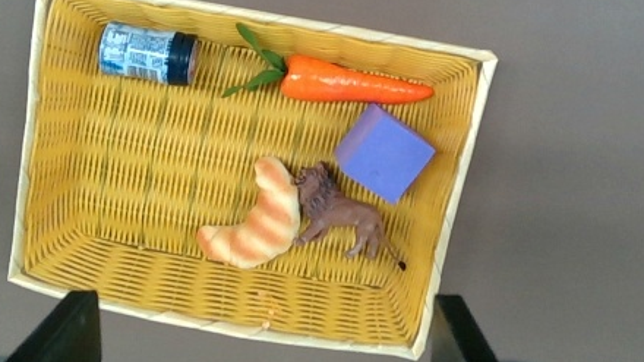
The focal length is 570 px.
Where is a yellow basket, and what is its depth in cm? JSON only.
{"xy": [135, 163], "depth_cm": 55.5}
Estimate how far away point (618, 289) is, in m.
0.58
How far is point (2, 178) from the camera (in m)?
0.56
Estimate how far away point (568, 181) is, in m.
0.56
